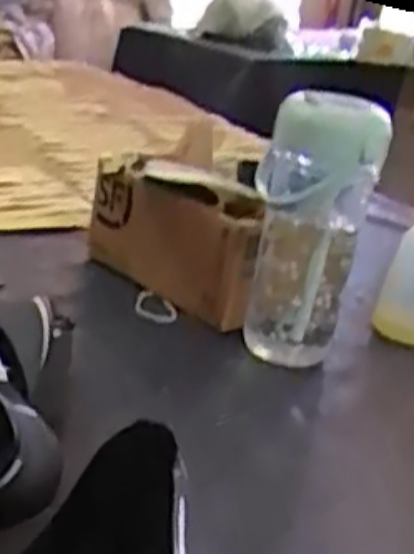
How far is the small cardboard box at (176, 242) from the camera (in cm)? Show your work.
Edge pixels: (89, 224), (256, 258)
True size ≈ 15.9 cm
Size in the image = √((256 - 89)² + (258 - 224)²) = 170 px
Focal length ≈ 960 px
Distance from the camera = focal length × true size / size in the image = 960 × 15.9 / 170 = 89.8 cm
